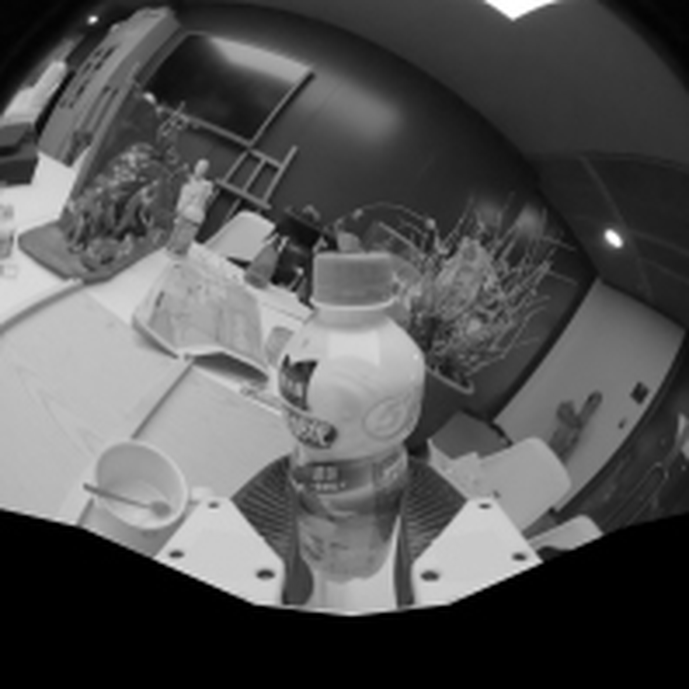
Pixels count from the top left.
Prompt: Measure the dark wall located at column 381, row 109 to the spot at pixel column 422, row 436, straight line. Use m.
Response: About 2.6 m.

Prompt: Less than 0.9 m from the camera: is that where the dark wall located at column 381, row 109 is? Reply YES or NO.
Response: NO.

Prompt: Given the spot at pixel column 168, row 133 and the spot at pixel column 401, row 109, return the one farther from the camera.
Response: The spot at pixel column 401, row 109.

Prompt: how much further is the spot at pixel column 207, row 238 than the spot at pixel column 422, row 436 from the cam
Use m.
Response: About 1.8 m.

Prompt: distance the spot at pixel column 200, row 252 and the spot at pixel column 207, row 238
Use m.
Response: About 1.7 m.

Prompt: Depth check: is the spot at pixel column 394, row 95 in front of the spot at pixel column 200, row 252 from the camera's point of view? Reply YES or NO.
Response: NO.

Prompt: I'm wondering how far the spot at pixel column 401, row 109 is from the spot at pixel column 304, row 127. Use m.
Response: About 0.8 m.

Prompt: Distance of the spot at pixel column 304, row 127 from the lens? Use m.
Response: About 2.0 m.

